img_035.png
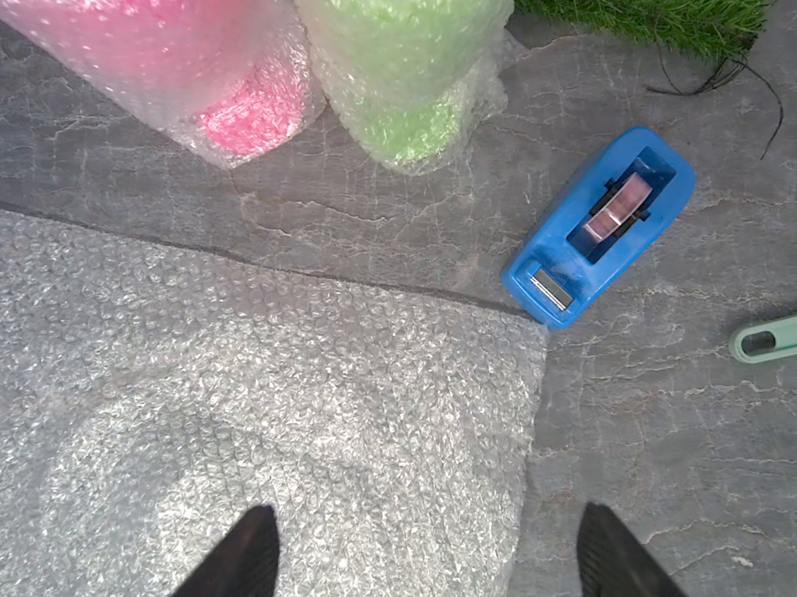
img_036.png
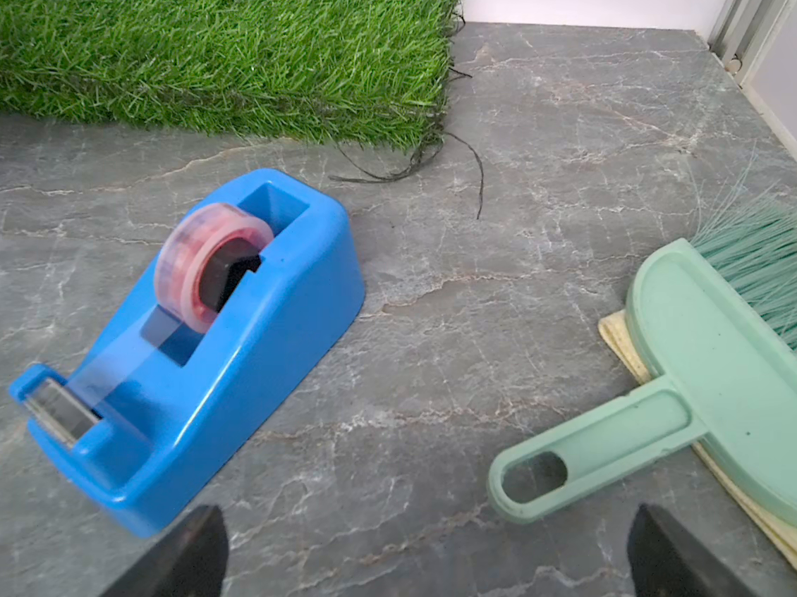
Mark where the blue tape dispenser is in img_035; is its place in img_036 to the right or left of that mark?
Left.

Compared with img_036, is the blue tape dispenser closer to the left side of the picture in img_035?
No.

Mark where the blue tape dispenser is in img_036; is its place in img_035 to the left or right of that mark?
Right.

